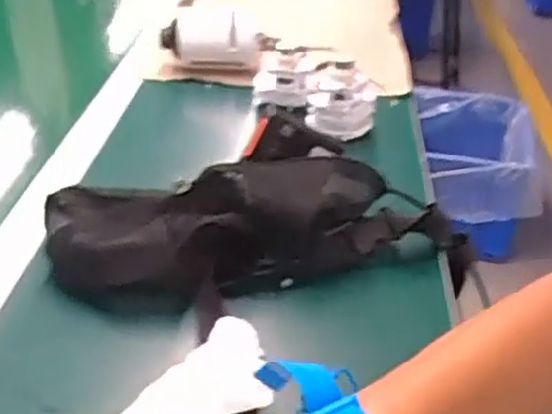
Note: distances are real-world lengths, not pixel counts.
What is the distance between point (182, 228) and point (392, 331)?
7.68 inches

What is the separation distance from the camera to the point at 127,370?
52.3cm

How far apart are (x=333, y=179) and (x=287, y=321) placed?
12.4cm

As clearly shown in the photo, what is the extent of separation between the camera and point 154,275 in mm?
541

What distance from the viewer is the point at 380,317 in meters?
0.587

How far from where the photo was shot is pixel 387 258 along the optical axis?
0.608 m

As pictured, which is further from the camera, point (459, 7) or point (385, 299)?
point (459, 7)

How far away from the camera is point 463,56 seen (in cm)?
258.5

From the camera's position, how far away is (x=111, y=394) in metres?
0.520

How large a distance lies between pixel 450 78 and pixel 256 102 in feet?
6.504

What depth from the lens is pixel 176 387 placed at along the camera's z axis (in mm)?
456

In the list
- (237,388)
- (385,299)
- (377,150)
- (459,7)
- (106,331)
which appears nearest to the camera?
(237,388)

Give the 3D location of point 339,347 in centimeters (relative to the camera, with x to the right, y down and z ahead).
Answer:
(5.3, 11.6, 58.8)

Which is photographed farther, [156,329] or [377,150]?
[377,150]

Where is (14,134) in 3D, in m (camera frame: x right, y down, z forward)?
(-0.531, -0.148, 1.444)

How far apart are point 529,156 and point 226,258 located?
176.5 cm

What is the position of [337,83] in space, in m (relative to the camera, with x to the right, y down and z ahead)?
(0.065, -0.130, 0.746)

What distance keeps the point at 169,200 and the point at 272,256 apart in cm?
9.2

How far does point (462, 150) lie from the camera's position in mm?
1895

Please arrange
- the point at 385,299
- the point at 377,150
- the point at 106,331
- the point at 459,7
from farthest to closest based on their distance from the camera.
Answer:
the point at 459,7
the point at 377,150
the point at 385,299
the point at 106,331

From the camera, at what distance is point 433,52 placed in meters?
2.378

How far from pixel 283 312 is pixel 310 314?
22 mm

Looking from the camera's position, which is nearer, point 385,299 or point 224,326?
point 224,326
